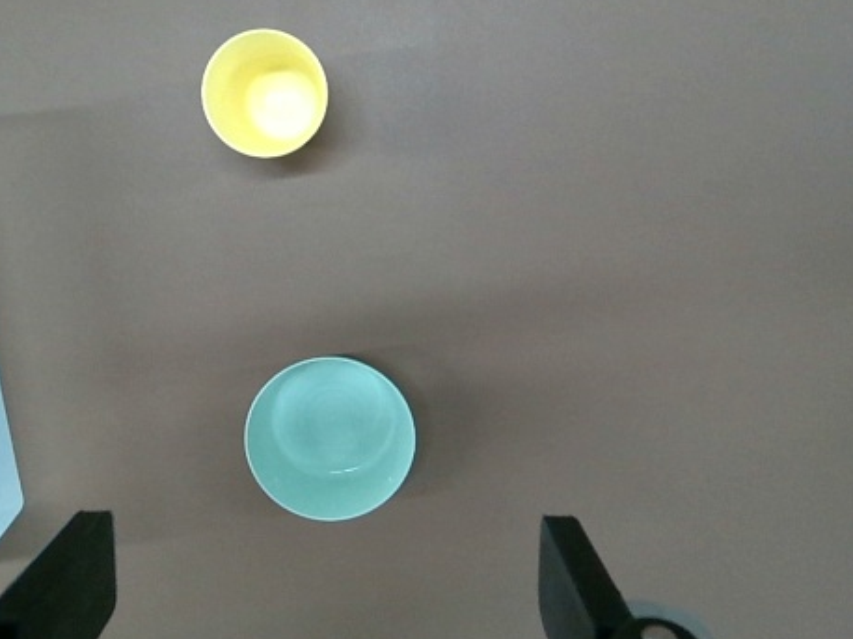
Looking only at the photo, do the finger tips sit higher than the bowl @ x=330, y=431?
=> No
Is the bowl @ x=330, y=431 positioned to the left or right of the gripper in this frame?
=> Left
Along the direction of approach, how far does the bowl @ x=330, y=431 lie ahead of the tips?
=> About 38 cm
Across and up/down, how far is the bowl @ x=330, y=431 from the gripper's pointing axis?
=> Left 3 cm, down 11 cm
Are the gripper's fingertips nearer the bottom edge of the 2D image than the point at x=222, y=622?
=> No
